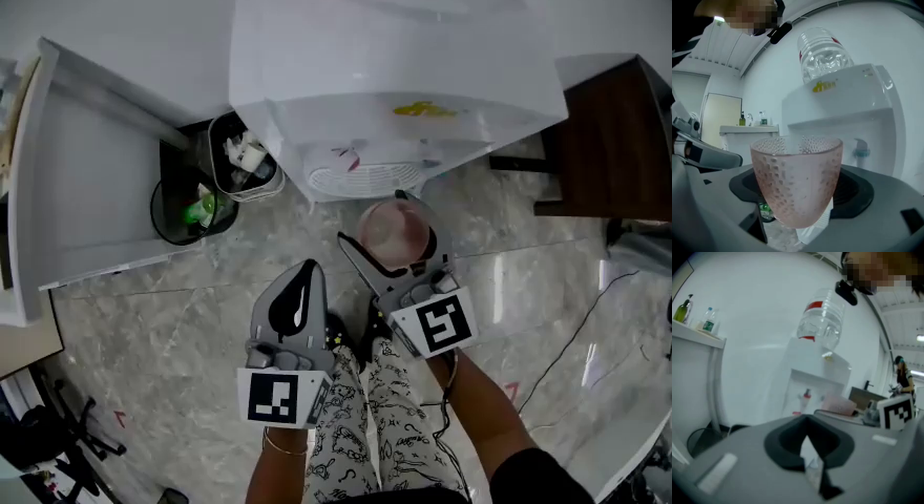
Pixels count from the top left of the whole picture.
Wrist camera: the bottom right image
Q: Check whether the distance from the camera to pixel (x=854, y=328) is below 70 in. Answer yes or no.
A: yes
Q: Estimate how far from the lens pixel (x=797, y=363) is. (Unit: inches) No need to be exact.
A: roughly 9 in
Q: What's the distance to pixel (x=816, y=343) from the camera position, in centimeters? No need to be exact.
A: roughly 22 cm
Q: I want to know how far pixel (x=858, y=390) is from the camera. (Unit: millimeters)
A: roughly 801 mm
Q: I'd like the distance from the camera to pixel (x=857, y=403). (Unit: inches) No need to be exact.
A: roughly 30 in
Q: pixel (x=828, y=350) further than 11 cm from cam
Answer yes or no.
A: yes
